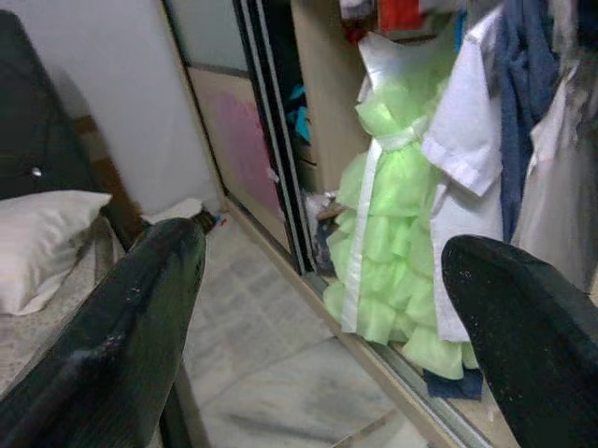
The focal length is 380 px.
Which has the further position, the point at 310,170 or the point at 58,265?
the point at 310,170

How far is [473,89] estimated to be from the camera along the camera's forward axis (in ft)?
1.525

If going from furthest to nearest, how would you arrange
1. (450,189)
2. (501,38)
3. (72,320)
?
1. (450,189)
2. (501,38)
3. (72,320)

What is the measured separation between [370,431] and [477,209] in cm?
58.7

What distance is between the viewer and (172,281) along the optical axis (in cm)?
7.7

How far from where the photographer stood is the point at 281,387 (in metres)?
0.974

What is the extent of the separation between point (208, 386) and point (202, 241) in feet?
3.381

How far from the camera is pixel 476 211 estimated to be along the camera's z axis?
0.539 metres

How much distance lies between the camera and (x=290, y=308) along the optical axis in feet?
4.030

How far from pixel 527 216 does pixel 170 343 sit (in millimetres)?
489

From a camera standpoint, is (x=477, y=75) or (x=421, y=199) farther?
(x=421, y=199)

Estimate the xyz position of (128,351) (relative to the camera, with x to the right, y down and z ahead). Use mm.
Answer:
(-27, 20, 60)

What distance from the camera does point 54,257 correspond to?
875 mm

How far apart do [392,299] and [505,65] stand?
0.479 meters

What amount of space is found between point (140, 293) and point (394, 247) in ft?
2.369

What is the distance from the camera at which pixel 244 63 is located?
98.6 cm

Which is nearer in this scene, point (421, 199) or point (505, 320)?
point (505, 320)

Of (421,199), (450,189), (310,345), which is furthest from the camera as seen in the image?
(310,345)

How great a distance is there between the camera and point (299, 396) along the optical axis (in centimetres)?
94.5

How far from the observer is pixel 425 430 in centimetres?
81.0

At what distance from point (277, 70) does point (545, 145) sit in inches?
26.78

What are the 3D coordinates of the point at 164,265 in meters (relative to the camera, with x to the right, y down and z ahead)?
(-0.027, 0.008, 0.075)

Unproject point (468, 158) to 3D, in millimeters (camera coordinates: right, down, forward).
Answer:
(222, -85, 497)
